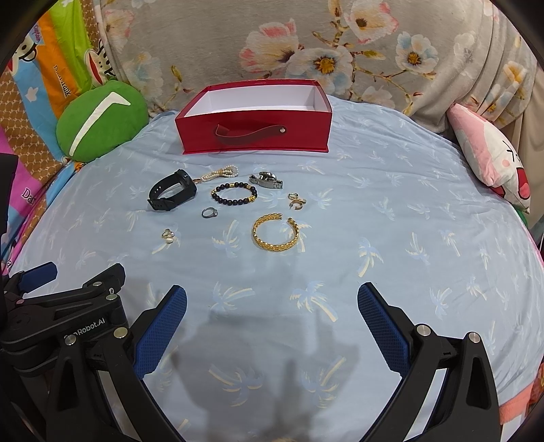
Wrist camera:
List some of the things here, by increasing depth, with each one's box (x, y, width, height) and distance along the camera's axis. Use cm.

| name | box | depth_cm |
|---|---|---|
| floral blanket | [14, 98, 530, 344] | 18.1 |
| gold bracelet | [252, 213, 47, 39] | 25.2 |
| black smart band | [148, 169, 49, 42] | 30.4 |
| silver metal watch | [249, 171, 34, 18] | 33.9 |
| red box | [175, 79, 157, 74] | 35.7 |
| pearl bracelet | [193, 165, 46, 19] | 35.7 |

